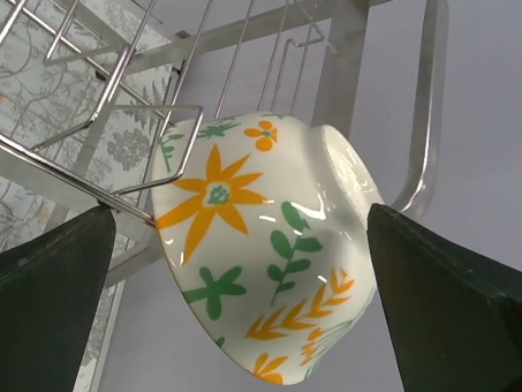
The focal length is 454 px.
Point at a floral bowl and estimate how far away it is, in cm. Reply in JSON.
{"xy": [261, 247], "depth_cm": 14.9}
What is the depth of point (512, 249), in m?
0.353
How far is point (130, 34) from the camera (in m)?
0.613
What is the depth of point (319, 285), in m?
0.153
